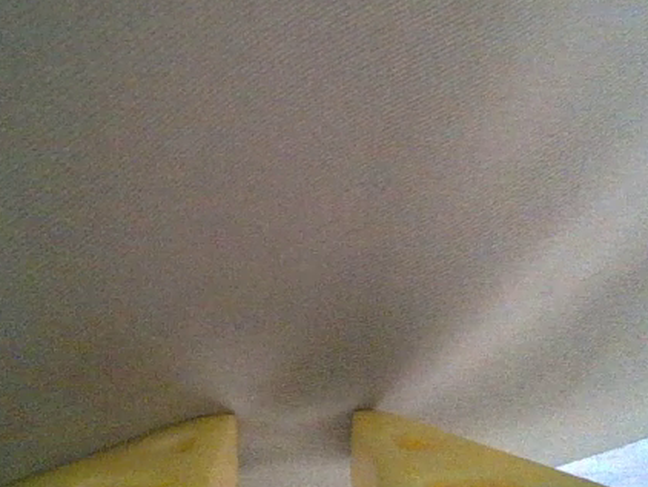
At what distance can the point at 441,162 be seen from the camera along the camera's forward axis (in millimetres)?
79

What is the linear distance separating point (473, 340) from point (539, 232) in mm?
22

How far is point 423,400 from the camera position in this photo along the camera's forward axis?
109mm

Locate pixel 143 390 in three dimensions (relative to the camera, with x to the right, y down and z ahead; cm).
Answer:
(-2.4, 2.0, 8.0)

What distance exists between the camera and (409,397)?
0.348ft

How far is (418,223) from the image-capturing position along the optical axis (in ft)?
0.273

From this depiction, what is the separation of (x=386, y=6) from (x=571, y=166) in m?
0.045

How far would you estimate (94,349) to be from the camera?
0.072m

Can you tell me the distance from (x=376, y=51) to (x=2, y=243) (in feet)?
0.142

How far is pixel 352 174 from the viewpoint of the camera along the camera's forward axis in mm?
73

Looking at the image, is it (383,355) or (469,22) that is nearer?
(469,22)

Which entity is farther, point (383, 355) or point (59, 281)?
point (383, 355)

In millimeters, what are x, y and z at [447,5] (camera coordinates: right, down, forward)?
(13, -26, 65)

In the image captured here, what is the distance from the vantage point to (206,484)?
0.224 feet

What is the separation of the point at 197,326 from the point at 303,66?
36mm

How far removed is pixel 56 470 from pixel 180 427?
0.68 inches

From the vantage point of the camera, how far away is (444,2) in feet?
0.211

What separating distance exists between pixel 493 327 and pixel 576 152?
0.108 ft

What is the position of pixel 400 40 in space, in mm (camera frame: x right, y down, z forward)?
(8, -22, 64)

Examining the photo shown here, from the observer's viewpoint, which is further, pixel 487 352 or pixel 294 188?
pixel 487 352

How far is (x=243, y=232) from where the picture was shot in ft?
0.233
